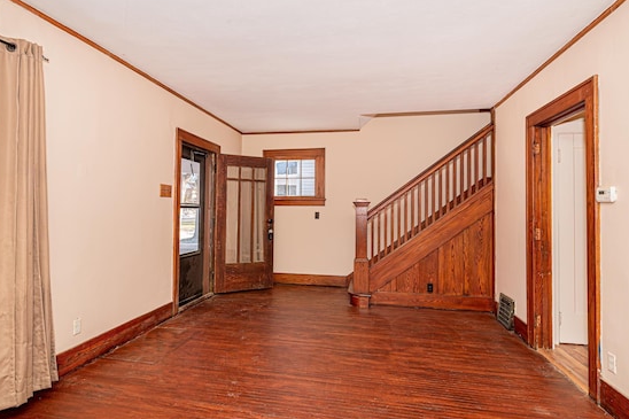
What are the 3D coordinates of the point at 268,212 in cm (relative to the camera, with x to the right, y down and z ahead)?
(-75, 5, 592)

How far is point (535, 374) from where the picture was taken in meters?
3.01

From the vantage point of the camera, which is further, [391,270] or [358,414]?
[391,270]

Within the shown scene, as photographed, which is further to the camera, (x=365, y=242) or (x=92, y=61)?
(x=365, y=242)

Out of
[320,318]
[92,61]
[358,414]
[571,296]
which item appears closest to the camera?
[358,414]

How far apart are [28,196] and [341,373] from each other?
2512mm

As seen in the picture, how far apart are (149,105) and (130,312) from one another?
6.93 ft

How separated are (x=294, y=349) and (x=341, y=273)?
2.88 m

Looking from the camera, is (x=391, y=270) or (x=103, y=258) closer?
(x=103, y=258)

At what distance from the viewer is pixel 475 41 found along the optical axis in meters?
3.01

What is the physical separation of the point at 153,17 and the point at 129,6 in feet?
0.58

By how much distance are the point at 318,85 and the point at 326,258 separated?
3.10 m

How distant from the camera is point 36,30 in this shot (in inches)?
98.5

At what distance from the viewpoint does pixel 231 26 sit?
2698 mm

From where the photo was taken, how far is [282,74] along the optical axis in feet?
12.1

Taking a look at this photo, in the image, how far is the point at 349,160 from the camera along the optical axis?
615 cm

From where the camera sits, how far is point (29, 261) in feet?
7.39

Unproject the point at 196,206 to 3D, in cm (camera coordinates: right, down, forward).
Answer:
(-166, -5, 518)

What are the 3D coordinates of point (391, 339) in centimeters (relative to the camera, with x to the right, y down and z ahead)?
(76, 129, 375)

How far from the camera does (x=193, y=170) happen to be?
5.11m

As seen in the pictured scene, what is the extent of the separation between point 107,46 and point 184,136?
152 cm

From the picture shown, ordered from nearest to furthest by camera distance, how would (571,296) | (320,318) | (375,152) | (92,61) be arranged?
(92,61) → (571,296) → (320,318) → (375,152)

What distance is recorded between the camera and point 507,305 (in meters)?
4.23
